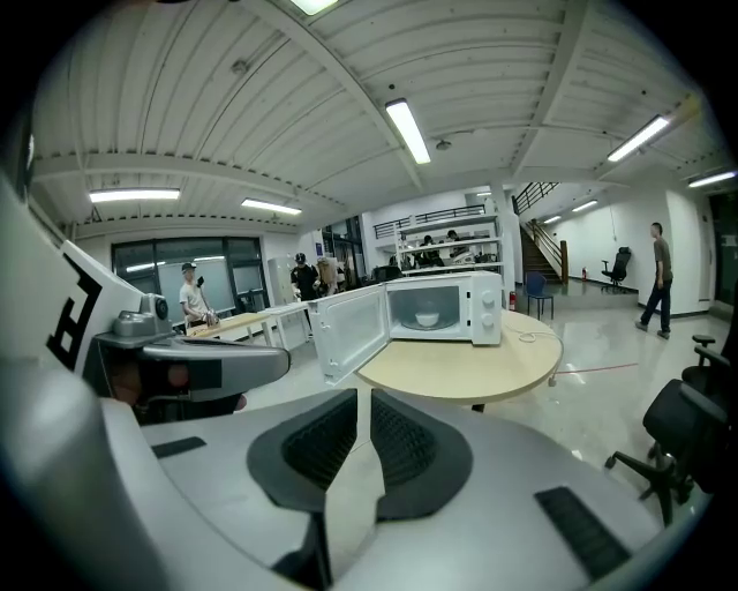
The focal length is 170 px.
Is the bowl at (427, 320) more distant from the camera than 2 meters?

no

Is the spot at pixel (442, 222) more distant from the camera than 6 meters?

no

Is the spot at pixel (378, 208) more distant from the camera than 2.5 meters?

yes

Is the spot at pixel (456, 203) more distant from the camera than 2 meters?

yes

